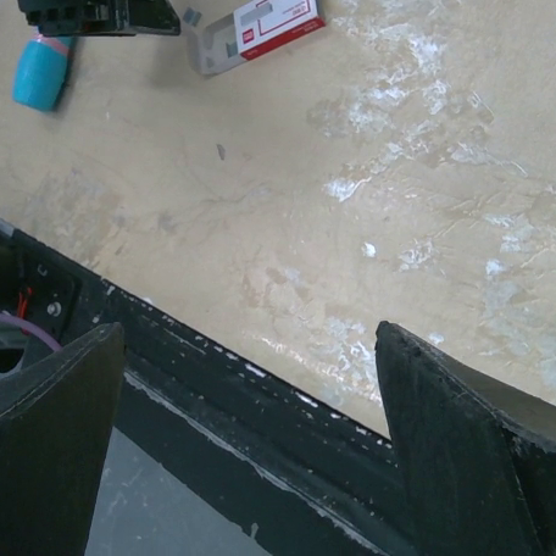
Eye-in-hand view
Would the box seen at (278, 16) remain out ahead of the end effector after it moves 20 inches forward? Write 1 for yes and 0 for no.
0
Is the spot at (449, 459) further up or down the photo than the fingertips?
Down.
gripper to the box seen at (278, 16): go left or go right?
Right.
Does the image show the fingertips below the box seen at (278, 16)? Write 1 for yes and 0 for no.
1.
